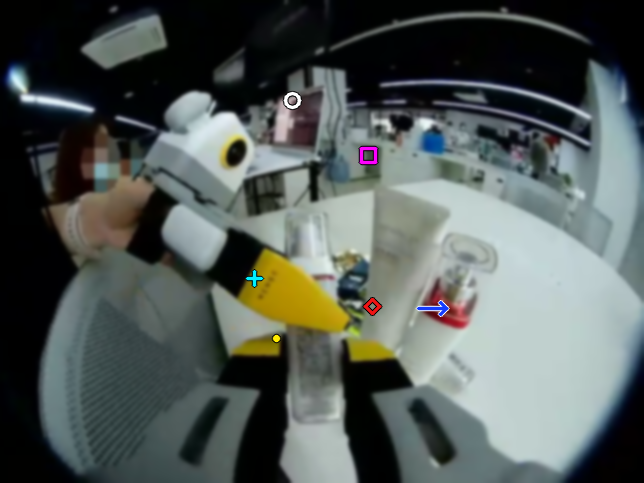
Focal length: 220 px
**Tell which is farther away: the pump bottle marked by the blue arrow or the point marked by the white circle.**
the point marked by the white circle

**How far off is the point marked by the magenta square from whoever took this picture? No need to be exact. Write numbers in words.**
three hundred sixty-two centimetres

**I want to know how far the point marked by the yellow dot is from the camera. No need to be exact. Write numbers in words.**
ten centimetres

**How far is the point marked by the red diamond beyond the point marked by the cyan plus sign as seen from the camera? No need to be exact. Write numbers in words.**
nine centimetres

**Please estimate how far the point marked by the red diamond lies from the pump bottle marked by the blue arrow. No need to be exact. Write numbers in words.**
seven centimetres

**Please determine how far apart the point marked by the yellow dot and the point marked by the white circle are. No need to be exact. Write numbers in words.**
eighty-two centimetres

